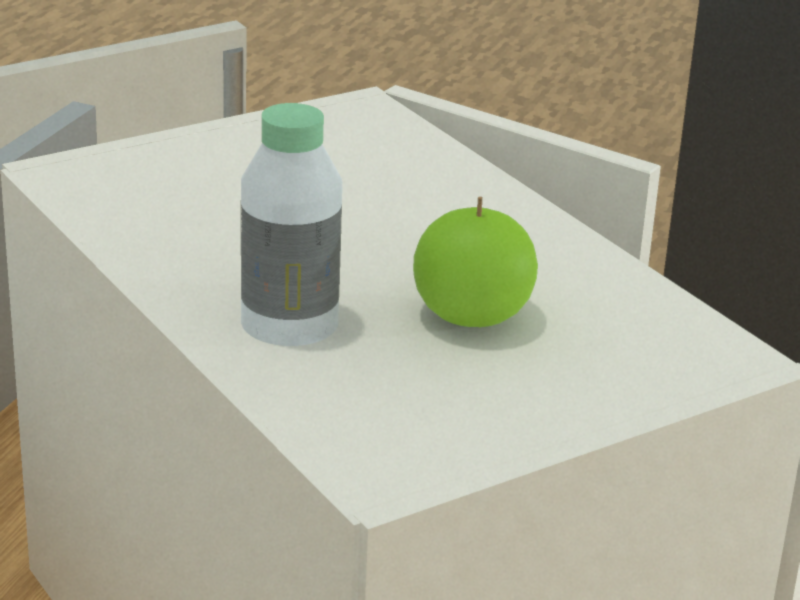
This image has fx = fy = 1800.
Find the distance between the bottle and the camera. Measure in cm. Roughly is fine.
Answer: around 87 cm
The length of the bottle is what? Measure in cm. Roughly is fine.
Answer: around 12 cm
Estimate the bottle's real width, not how big it looks in the image. Measure in cm. Roughly is fine.
Answer: around 5 cm
